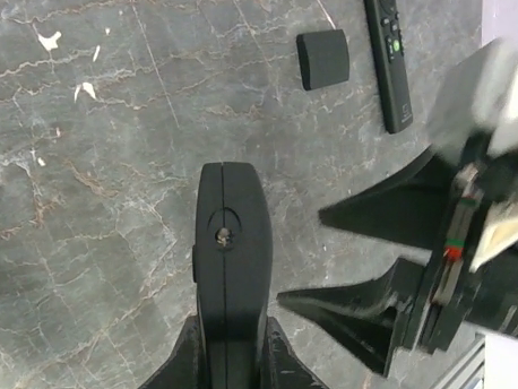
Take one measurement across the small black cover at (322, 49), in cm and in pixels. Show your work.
Physical size: about 3.9 cm
Endpoints: (320, 30), (327, 85)
Size in the image = sqrt((327 - 320)^2 + (85 - 30)^2) = 55 px
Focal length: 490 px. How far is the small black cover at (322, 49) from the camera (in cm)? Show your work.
Distance from the camera = focal length * physical size / size in the image = 490 * 3.9 / 55 = 34.7 cm
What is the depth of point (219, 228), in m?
0.09
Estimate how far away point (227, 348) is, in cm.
9.7
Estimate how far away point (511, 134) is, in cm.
15.7
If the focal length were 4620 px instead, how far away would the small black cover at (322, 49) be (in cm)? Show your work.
Distance from the camera = focal length * physical size / size in the image = 4620 * 3.9 / 55 = 327.6 cm
